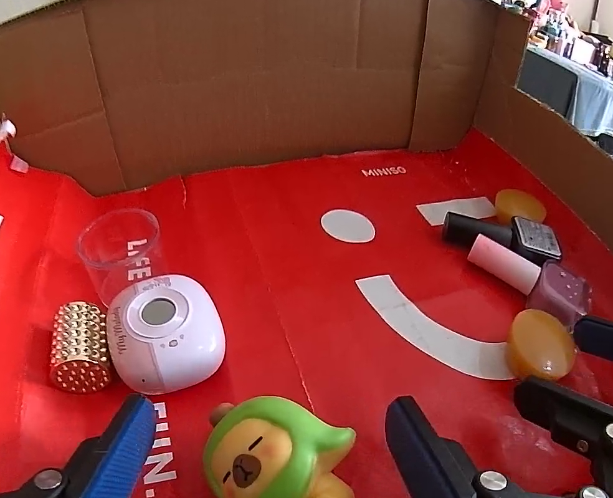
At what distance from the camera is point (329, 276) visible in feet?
0.624

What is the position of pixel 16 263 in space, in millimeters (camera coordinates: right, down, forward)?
(-141, 2, 150)

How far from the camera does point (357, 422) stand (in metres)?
0.134

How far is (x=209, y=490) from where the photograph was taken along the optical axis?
4.35 inches

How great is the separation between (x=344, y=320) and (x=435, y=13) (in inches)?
8.60

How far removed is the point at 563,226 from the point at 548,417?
161 mm

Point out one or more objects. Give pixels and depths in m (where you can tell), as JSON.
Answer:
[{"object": "green-hooded capybara toy", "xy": [272, 474], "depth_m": 0.088}, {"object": "gold studded cylinder", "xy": [79, 355], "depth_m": 0.121}, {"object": "clear cup", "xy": [121, 252]}]

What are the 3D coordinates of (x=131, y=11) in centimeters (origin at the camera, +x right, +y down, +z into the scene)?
(-9.1, -13.7, 16.9)

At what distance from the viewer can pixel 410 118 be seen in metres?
0.278

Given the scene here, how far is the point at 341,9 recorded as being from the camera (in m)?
0.208

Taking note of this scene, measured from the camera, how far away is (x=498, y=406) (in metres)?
0.143

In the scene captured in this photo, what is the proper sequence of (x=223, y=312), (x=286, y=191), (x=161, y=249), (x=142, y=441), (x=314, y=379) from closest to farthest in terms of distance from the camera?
(x=142, y=441), (x=314, y=379), (x=223, y=312), (x=161, y=249), (x=286, y=191)

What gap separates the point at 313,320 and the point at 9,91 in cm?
21.9

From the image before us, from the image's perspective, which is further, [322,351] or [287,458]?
[322,351]

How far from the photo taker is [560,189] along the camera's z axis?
0.747ft

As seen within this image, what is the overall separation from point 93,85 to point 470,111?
0.279 m

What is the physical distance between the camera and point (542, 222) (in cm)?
22.3

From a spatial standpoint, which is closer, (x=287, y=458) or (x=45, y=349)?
(x=287, y=458)
